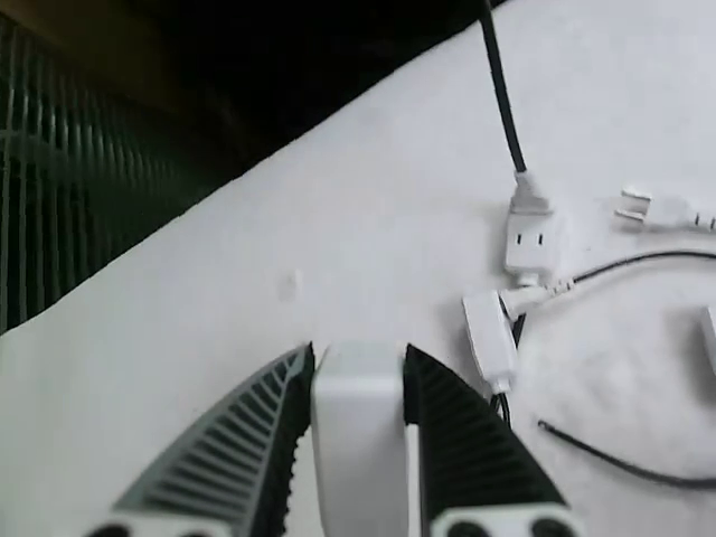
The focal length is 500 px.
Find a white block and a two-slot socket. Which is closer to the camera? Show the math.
White block: pixel (358, 437), depth ≈ 11.6 cm
Two-slot socket: pixel (527, 242), depth ≈ 28.6 cm
Compare the depths: 11.6 < 28.6
Closer to the camera: white block
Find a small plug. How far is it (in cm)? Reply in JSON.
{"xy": [639, 208], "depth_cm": 27.7}
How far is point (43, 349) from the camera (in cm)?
48.1
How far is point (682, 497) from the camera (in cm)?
23.7
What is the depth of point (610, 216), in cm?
29.0
